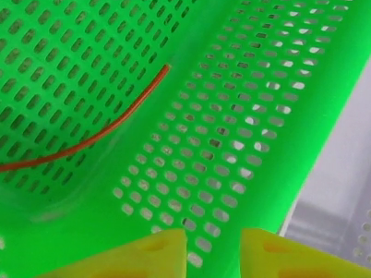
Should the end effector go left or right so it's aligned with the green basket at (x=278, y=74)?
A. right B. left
A. right
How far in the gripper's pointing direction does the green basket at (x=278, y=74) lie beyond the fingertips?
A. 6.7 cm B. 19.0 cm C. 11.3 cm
C. 11.3 cm
